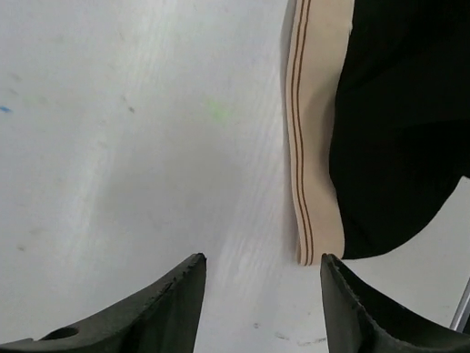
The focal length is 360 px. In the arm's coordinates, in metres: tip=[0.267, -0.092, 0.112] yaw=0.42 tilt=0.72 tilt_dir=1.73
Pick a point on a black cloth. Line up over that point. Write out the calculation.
Black cloth: pixel (406, 144)
Where the gripper would land: (238, 214)
Offset right in the image ≈ 0.119 m
Offset up in the image ≈ 0.048 m
Image right, in the arm's axes = (cos(yaw), sin(yaw)) = (cos(0.42), sin(0.42)) = (0.913, 0.408)
Image up, in the arm's axes = (-sin(yaw), cos(yaw)) = (-0.408, 0.913)
Move = offset right * image right + offset up * image up = 0.119 * (0.913, 0.408) + 0.048 * (-0.408, 0.913) = (0.089, 0.092) m
New position = tip + move = (0.267, -0.092) + (0.089, 0.092) = (0.356, 0.000) m
Distance to move = sqrt(0.089^2 + 0.092^2) = 0.128 m
Lined up before moving (within 0.02 m)? 0.128 >= 0.02, so no
